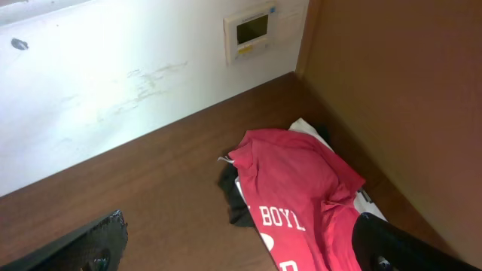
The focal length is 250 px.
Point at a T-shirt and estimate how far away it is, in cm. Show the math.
Location: (300, 184)
Edge pixels: (245, 200), (352, 200)
Size in pixels = 352 - 245 = 107 px
True size ~ 23.8 cm
Distance = focal length * true size / size in pixels = 250 * 23.8 / 107 = 55.6 cm
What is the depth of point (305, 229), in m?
0.520
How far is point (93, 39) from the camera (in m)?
0.411
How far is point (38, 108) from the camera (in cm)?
45.8
